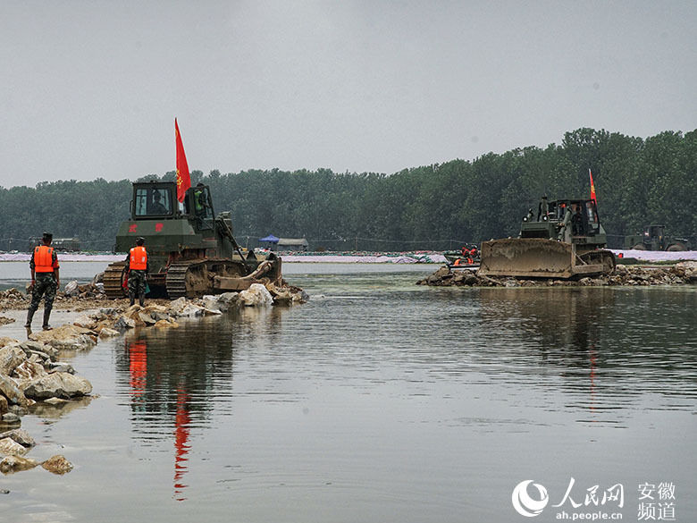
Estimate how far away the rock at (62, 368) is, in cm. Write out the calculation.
Opposite edges: (49, 366), (74, 369)
Real size ≈ 31.9 cm
Size in the image = √((74 - 49)² + (369 - 366)²) = 25 px
Focal length ≈ 1000 px
Depth = focal length × real size / size in the image = 1000 × 31.9 / 25 = 1276.0 cm
